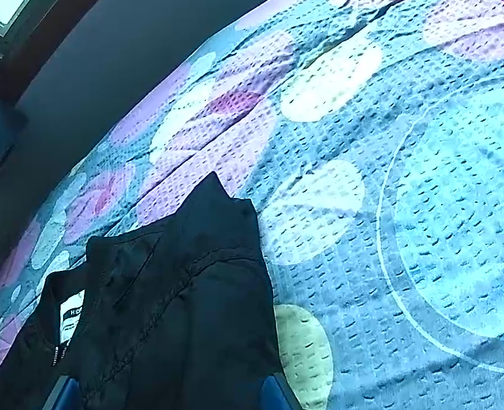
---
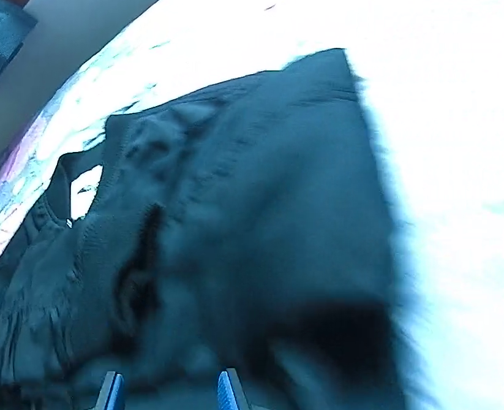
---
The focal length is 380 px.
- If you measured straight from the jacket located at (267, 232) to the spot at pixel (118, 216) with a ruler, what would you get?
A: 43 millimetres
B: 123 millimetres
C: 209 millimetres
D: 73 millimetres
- B
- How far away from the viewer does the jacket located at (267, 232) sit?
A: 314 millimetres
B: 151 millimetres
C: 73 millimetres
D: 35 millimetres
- B
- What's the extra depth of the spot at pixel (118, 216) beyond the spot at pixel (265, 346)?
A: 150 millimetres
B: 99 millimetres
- B
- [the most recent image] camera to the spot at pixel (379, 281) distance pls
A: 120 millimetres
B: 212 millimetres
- A
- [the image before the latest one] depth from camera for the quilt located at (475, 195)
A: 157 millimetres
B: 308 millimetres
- A
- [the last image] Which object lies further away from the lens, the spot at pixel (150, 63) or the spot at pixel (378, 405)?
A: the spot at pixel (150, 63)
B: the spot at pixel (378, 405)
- A
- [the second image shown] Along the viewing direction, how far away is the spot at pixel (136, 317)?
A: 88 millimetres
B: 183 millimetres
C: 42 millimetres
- B
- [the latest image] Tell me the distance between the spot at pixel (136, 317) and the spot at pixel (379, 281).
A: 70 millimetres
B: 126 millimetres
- B
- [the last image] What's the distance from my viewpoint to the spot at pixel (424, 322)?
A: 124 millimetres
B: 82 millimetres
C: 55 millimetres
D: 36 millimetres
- A
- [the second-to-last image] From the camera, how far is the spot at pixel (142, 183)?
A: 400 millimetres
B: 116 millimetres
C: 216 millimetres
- A
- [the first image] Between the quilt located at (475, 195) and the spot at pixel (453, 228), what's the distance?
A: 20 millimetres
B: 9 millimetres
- A
